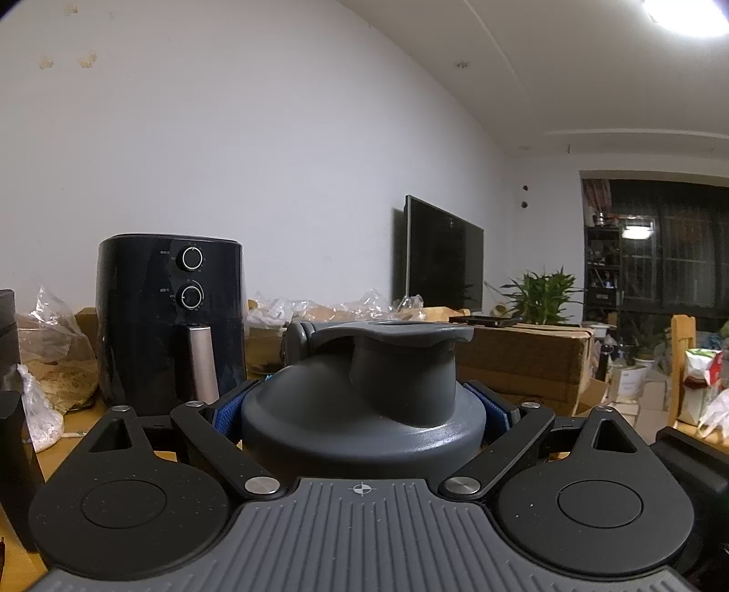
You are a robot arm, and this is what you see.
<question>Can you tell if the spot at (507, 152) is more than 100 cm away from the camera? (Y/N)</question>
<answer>Y.</answer>
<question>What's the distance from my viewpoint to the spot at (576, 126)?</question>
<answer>Looking through the camera, the spot at (576, 126) is about 213.3 cm away.</answer>
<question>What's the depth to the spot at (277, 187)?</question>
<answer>The picture puts the spot at (277, 187) at a depth of 107.2 cm.</answer>
